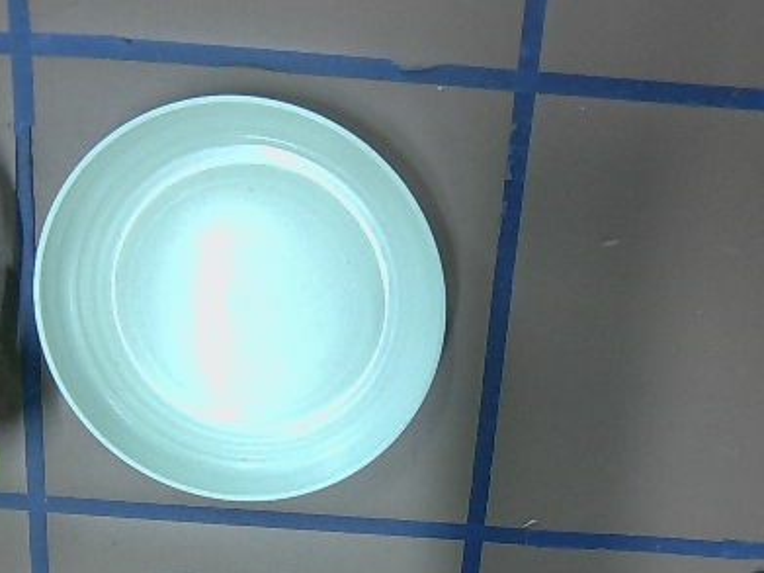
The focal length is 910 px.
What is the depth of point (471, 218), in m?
0.451
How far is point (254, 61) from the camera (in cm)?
43.0
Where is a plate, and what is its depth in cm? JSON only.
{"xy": [241, 300], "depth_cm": 45.5}
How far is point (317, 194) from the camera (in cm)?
43.9
